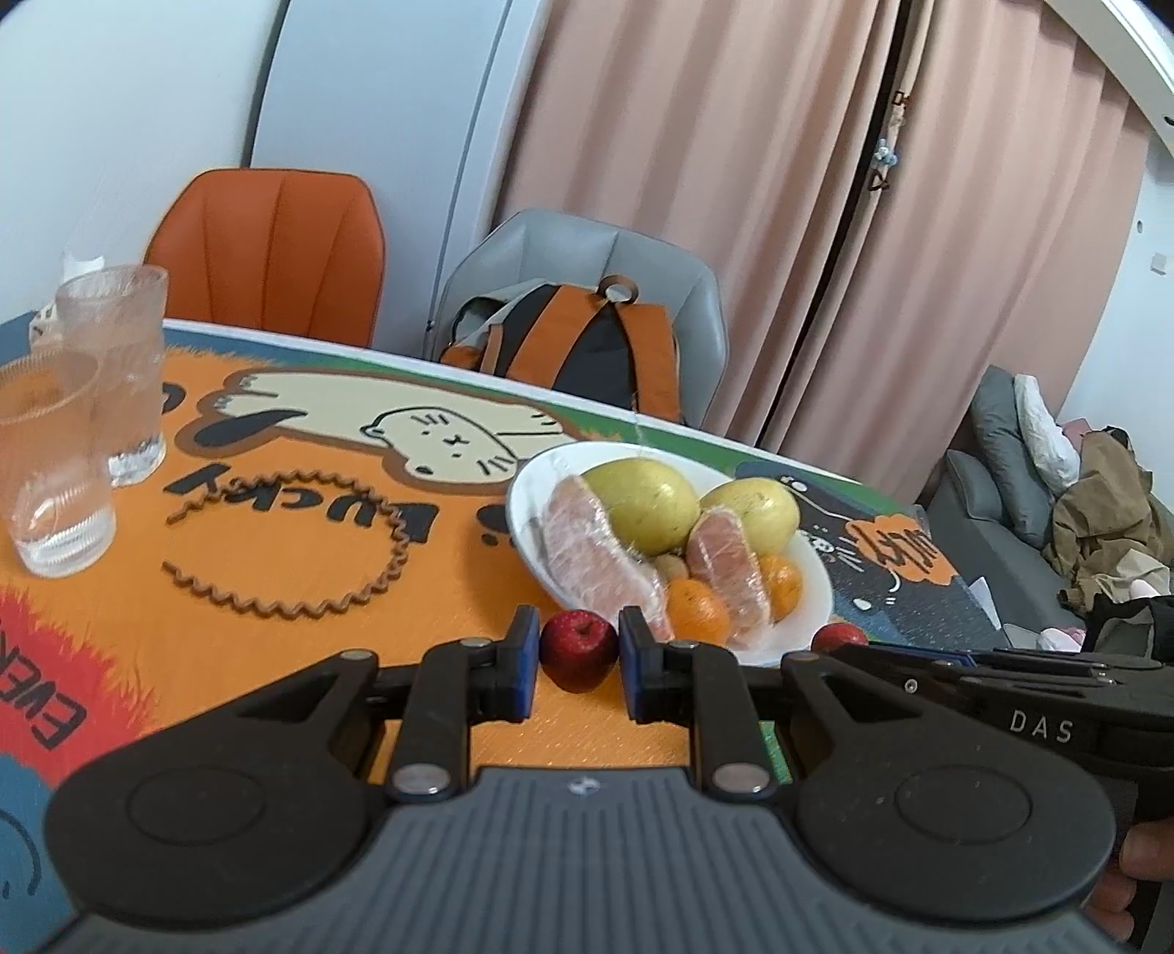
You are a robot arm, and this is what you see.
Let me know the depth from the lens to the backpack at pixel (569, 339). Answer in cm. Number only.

77.6

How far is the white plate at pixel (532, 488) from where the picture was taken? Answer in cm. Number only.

32.8

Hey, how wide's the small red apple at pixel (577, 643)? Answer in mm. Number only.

19

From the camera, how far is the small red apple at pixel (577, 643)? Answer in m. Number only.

0.127

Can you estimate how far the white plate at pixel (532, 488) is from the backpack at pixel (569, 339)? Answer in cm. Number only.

49.8

